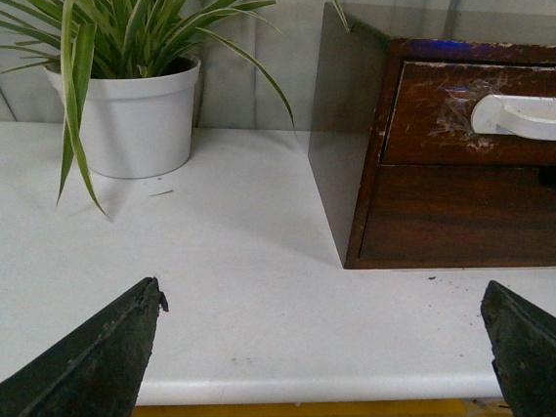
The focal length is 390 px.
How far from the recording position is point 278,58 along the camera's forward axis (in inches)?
23.67

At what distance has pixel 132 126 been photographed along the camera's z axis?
1.503 ft

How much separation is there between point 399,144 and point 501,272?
193 mm

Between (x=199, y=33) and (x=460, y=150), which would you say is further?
(x=199, y=33)

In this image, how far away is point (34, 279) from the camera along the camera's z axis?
345mm

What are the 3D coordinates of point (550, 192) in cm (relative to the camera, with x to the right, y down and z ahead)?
(24.0, -1.4, 33.8)

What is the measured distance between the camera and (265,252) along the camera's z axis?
0.40 metres

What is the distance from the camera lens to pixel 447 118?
0.29m

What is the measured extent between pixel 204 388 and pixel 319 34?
51.1cm

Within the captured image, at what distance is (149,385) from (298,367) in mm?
105

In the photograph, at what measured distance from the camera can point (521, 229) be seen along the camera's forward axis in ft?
1.18

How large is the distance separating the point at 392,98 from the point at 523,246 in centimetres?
21.4

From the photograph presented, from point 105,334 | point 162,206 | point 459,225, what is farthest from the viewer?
point 162,206

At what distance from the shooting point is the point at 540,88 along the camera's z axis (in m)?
0.29

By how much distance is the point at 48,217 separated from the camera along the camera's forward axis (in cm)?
42.7

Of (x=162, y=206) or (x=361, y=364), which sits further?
(x=162, y=206)

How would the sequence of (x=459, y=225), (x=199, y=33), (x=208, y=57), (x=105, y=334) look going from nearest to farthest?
(x=105, y=334) → (x=459, y=225) → (x=199, y=33) → (x=208, y=57)

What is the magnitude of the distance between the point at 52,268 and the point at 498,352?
0.38 m

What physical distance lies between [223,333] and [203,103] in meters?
0.43

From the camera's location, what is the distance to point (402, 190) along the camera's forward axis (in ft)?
1.07

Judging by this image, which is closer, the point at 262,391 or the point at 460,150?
the point at 262,391

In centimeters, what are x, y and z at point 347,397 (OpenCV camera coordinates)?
(5.0, 13.6, 27.4)

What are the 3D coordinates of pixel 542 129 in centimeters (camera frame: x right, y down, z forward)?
(18.5, -5.5, 27.0)
